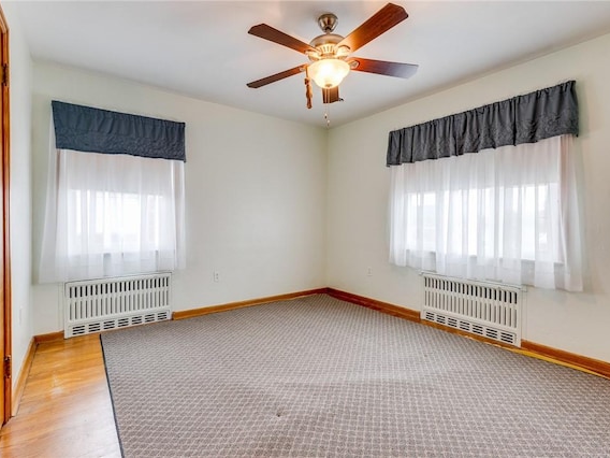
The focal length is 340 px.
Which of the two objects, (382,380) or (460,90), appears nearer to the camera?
(382,380)

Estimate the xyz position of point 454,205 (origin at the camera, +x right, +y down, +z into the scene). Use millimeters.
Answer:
(1497, -231, 3463)

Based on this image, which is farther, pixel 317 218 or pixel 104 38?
pixel 317 218

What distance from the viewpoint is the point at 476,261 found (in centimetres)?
331

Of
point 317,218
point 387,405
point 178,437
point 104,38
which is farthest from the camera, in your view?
point 317,218

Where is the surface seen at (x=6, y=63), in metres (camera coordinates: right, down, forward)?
(-1.64, -0.91, 1.83)

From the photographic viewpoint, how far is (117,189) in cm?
325

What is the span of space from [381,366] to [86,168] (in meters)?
3.10

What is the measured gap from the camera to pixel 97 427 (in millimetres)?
1843

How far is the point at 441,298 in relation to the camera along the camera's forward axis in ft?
12.0

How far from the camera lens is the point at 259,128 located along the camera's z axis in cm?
440

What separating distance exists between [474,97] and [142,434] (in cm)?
378

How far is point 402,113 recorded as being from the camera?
403 cm

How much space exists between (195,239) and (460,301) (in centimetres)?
292

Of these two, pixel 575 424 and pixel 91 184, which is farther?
pixel 91 184

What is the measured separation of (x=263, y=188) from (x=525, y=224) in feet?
9.51

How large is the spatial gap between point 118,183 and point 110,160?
0.22m

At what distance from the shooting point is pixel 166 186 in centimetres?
356

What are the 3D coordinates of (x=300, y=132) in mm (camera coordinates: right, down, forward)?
(-71, -1354, 4808)

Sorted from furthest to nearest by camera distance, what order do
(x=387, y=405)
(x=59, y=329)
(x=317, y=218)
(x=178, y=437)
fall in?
(x=317, y=218)
(x=59, y=329)
(x=387, y=405)
(x=178, y=437)

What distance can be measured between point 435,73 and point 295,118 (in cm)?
194

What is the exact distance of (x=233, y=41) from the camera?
8.46 ft

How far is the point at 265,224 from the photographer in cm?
453
